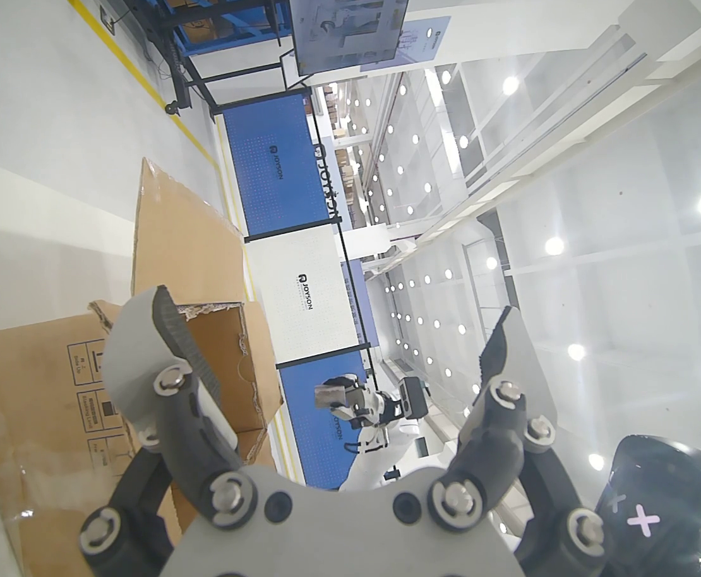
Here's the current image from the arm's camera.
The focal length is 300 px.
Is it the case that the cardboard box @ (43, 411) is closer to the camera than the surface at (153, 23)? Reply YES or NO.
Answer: YES
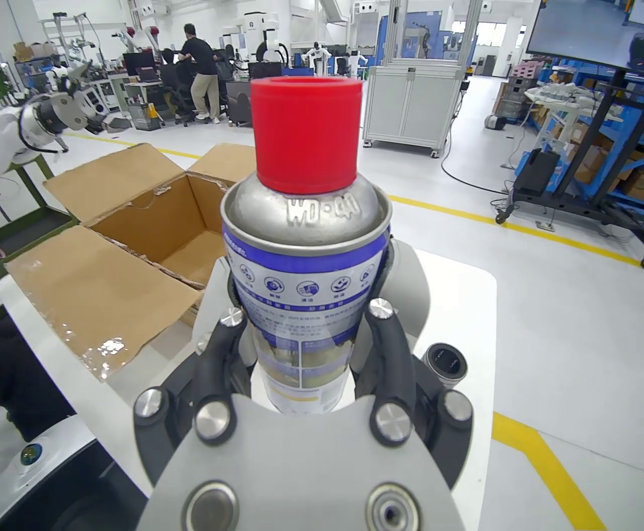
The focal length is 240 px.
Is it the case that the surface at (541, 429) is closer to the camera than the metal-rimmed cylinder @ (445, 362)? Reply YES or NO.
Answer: NO
